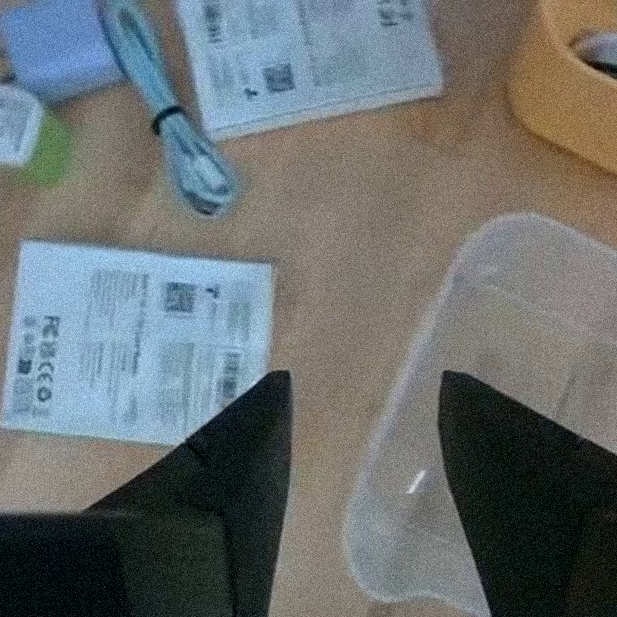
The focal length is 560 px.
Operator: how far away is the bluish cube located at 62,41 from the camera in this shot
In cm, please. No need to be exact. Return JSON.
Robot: {"answer_cm": 24}
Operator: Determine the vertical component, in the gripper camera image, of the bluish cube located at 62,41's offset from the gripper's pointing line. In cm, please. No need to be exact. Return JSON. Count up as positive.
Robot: {"up_cm": 8}
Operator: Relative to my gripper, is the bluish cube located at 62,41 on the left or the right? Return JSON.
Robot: {"answer": "left"}
